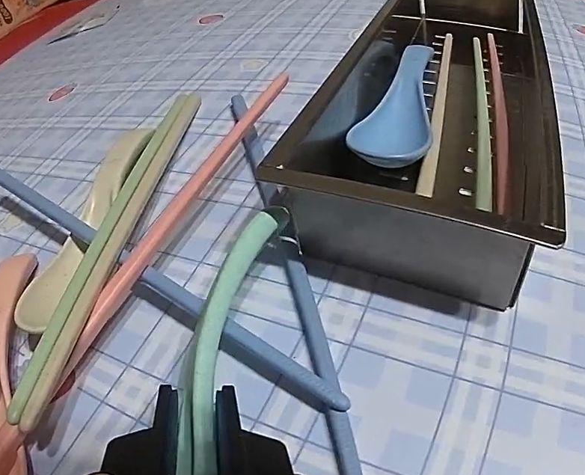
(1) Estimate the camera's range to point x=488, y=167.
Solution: About 0.189 meters.
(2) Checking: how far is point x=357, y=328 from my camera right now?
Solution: About 0.148 meters.
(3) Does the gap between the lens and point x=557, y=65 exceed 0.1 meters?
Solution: Yes.
